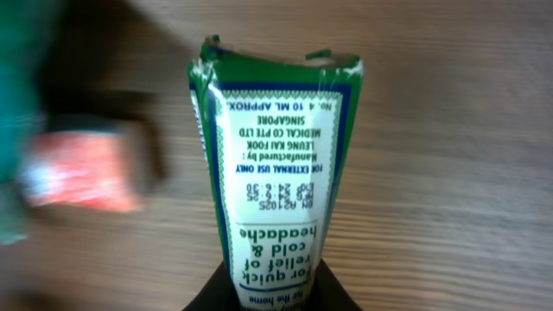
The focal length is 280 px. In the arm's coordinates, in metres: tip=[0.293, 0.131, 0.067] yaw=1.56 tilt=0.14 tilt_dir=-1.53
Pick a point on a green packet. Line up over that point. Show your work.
Green packet: at (275, 104)
Going straight down, the gripper lands at: (293, 156)
Offset right in the image ≈ 0.002 m
Offset up in the image ≈ 0.057 m
Image right, in the arm's axes = (cos(yaw), sin(yaw)) = (cos(1.56), sin(1.56)) = (0.011, 1.000)
Image up, in the arm's axes = (-sin(yaw), cos(yaw)) = (-1.000, 0.011)
Move = offset right × image right + offset up × image up = 0.002 × (0.011, 1.000) + 0.057 × (-1.000, 0.011) = (-0.057, 0.003) m
New position = tip + move = (0.293, 0.131) + (-0.057, 0.003) = (0.236, 0.134) m
Length of the move = √((-0.057)² + 0.003²) = 0.057 m
Lined up to begin with (within 0.02 m)? 0.057 ≥ 0.02, so no
